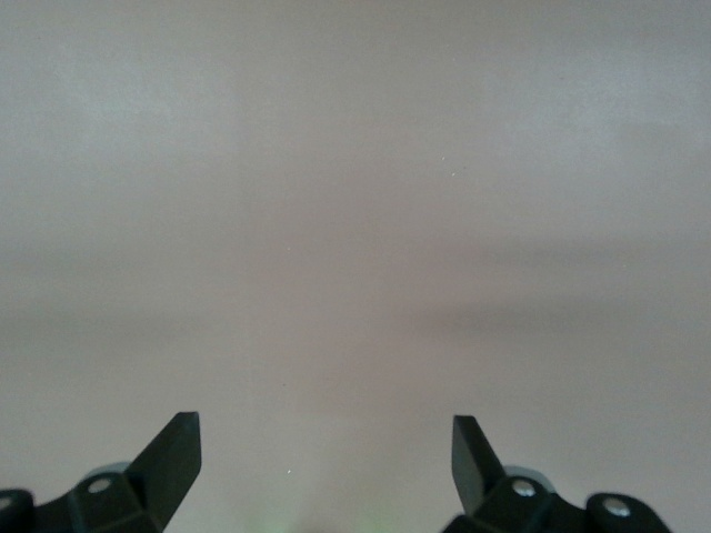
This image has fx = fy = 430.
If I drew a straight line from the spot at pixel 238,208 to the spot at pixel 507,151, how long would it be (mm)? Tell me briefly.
~335 mm
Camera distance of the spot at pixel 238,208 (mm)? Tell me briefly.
Its depth is about 529 mm.
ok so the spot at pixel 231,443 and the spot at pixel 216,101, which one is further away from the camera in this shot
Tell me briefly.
That would be the spot at pixel 231,443.
